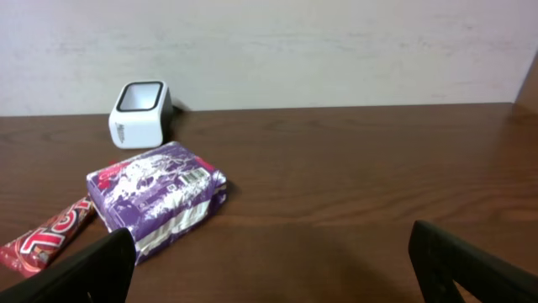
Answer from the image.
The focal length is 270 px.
How far do the fingertips need to slide left or right to match up with the barcode near (x=197, y=173) in centimeters? No need to be exact. left 8 centimetres
I'm trying to aim at the red-orange packet near (x=29, y=252) — tell me the sideways and up/down shift. Report lengths in centimeters. No need to be exact. left 24 centimetres, down 13 centimetres
How far away along the pointing direction is the purple-and-white packet near (x=155, y=193) from the gripper fingertips in centimeters? No need to be exact. ~16 centimetres
How much do the fingers need to go left or right to get in line with the purple-and-white packet near (x=155, y=193) in centimeters? No need to be exact. left 12 centimetres
What's the approach distance from the fingertips to the barcode near (x=197, y=173) in centimeters? No need to be exact. ~20 centimetres
